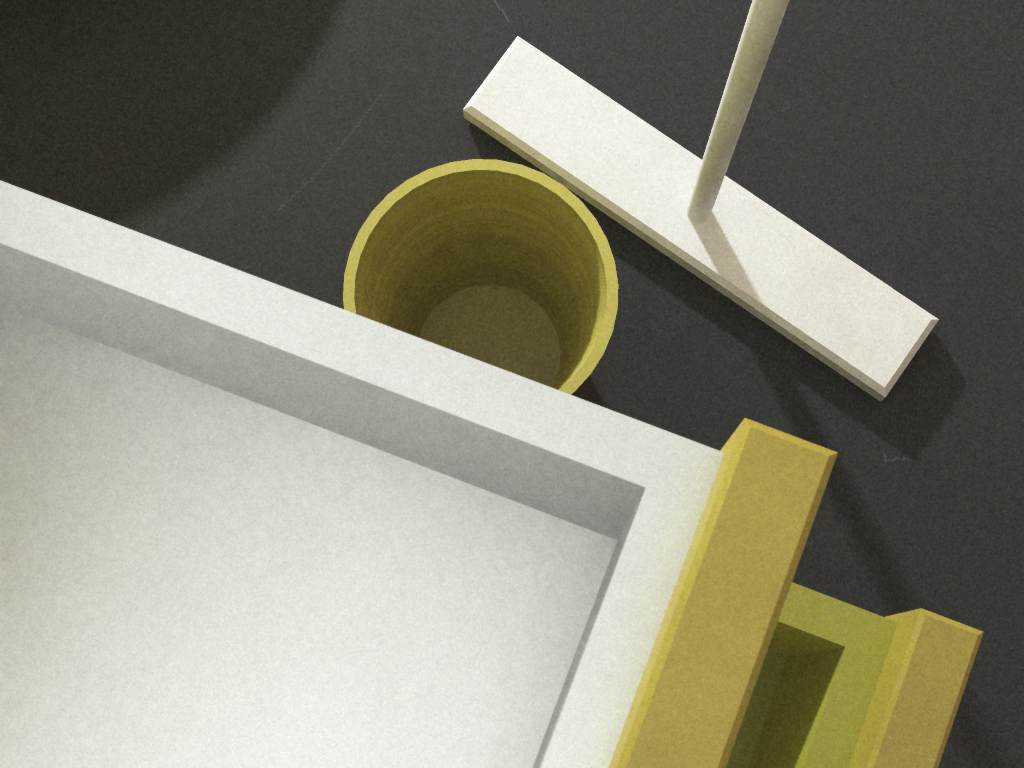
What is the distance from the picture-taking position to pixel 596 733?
0.23m

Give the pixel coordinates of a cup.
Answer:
[489, 270]

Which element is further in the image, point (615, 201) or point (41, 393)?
point (615, 201)

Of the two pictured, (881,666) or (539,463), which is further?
(881,666)

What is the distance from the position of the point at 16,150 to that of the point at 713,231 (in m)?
0.23

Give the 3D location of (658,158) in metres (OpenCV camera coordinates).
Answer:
(0.046, -0.071, 0.571)

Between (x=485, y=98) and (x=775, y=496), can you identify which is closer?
(x=775, y=496)

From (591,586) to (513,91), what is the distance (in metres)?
0.29

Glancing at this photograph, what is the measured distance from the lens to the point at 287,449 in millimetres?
320

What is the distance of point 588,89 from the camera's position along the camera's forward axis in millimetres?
575

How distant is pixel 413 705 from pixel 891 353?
289mm

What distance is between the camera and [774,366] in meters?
0.57

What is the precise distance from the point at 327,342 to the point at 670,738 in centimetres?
7.0

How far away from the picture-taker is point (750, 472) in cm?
22.0

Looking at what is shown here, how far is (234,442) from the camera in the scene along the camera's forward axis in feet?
1.05

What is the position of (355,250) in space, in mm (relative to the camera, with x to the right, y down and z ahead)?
(-42, -35, 483)

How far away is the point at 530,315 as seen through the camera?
0.57 meters

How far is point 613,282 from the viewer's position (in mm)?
481
